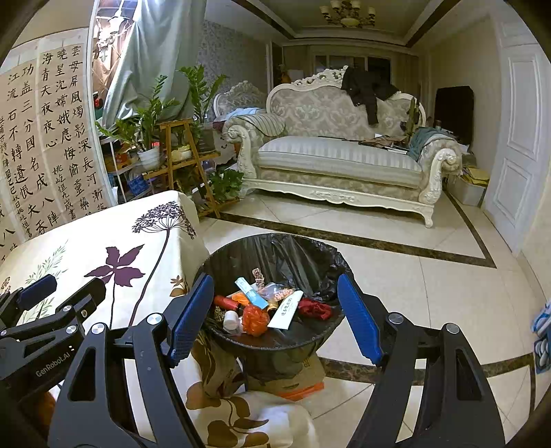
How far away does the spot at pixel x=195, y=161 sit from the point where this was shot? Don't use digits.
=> four feet
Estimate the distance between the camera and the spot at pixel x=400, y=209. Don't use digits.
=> five feet
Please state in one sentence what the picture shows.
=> The picture shows a black-lined bin containing assorted refuse on a tiled floor, with a cloth-covered table beside it, an ornate sofa in the background, and black and blue gripper fingers in the foreground.
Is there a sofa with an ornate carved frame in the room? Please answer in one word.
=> Yes
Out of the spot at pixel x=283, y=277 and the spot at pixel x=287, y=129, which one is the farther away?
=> the spot at pixel x=287, y=129
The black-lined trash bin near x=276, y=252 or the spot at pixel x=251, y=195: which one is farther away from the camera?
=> the spot at pixel x=251, y=195
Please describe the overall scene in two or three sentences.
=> The scene is a living space with a glossy tiled floor, an ornate pale sofa against the far side, and potted plants beside a wooden stepladder on the left. In the foreground, a bin lined with a black bag holds assorted waste, next to a table covered with a floral-patterned cloth. Black and blue gripper parts are visible along the lower and side edges of the picture.
